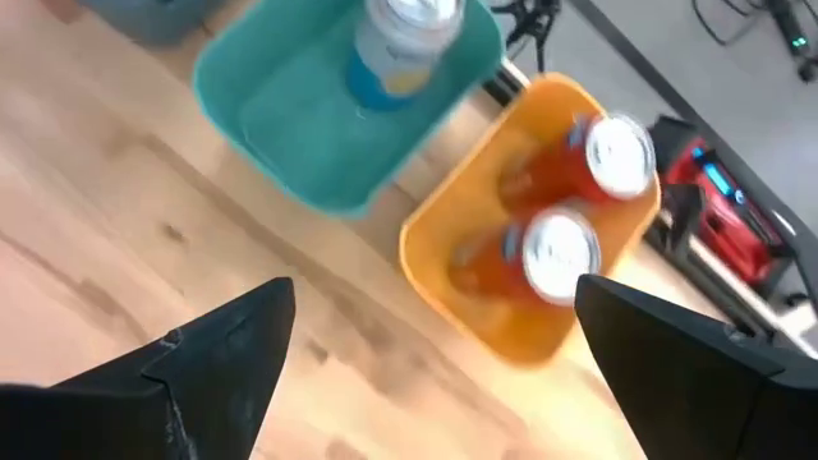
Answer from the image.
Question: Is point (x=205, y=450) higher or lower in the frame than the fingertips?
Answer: In the frame, point (x=205, y=450) appears lower than the fingertips.

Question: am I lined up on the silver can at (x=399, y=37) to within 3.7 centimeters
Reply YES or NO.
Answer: NO

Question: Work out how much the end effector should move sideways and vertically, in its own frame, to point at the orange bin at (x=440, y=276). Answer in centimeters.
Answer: Aligning the claw with the orange bin at (x=440, y=276) in the gripper frame takes 1.8 centimeters to the right and 11.0 centimeters down.

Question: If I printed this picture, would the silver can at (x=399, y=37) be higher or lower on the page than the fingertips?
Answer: In the picture, the silver can at (x=399, y=37) appears higher than the fingertips.

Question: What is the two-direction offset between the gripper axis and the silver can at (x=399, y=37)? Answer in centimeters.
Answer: The sideways and vertical offset from the gripper's axis to the silver can at (x=399, y=37) is 1.5 centimeters to the left and 7.6 centimeters up.

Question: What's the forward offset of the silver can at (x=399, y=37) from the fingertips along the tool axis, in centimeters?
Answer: Along the gripper's pointing direction, the silver can at (x=399, y=37) lies ahead of the fingertips by 18.7 centimeters.

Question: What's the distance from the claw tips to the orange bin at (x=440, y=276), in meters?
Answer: Straight-line range from the fingertips to the orange bin at (x=440, y=276): 0.252 meters.

